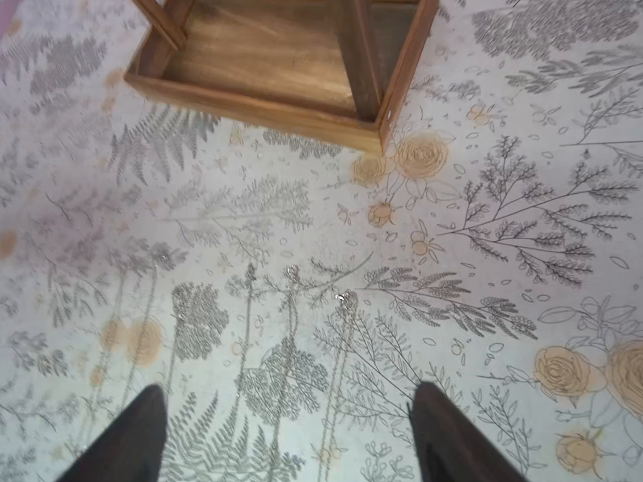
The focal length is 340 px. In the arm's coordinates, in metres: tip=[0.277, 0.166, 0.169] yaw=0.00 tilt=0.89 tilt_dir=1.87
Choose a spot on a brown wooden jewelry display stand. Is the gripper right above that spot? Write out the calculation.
Brown wooden jewelry display stand: at (287, 48)
Spot straight below the gripper: (367, 375)
Error right in the picture ≈ -0.060 m
Error up in the picture ≈ 0.300 m
Picture right, in the arm's axes = (cos(yaw), sin(yaw)) = (cos(0.00), sin(0.00)) = (1.000, 0.000)
Picture up, in the arm's axes = (-sin(yaw), cos(yaw)) = (0.000, 1.000)
Move = error right · picture right + error up · picture up = -0.060 · (1.000, 0.000) + 0.300 · (0.000, 1.000) = (-0.060, 0.300) m
Target = tip + move = (0.277, 0.166) + (-0.060, 0.300) = (0.217, 0.466) m
Length of the move = √((-0.060)² + 0.300²) = 0.306 m
Lined up (within 0.02 m)? 0.306 ≥ 0.02, so no
